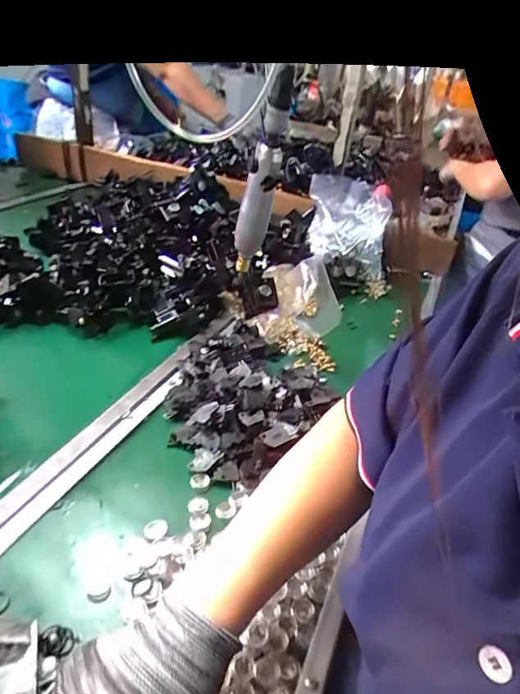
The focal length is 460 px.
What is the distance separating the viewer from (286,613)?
365 mm

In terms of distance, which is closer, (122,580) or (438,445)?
(438,445)

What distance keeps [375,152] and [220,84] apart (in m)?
0.607

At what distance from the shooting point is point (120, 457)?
0.475 metres

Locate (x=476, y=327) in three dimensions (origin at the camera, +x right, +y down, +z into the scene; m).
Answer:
(0.119, -0.011, 0.253)

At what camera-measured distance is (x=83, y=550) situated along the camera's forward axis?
0.384m

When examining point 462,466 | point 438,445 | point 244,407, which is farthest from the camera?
point 244,407

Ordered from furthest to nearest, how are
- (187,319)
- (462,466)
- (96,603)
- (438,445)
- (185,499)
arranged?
(187,319) → (185,499) → (96,603) → (438,445) → (462,466)

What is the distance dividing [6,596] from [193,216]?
668 millimetres

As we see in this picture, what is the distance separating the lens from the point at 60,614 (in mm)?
341

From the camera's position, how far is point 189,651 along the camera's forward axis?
255mm

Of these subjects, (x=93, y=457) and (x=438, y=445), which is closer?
(x=438, y=445)

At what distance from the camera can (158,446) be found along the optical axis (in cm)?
49.7

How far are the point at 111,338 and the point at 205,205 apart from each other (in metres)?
0.340

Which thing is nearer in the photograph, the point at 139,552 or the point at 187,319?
the point at 139,552

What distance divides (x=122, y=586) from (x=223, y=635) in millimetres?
133

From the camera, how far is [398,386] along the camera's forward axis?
32.0cm

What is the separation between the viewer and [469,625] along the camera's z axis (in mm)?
186

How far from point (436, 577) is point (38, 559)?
31.4 cm

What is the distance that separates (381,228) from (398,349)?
2.018 feet

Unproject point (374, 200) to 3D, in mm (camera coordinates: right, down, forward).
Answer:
(229, -292, 925)

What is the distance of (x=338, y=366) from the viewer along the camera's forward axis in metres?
0.669

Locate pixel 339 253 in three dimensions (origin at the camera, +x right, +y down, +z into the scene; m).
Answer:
(0.148, -0.174, 0.865)
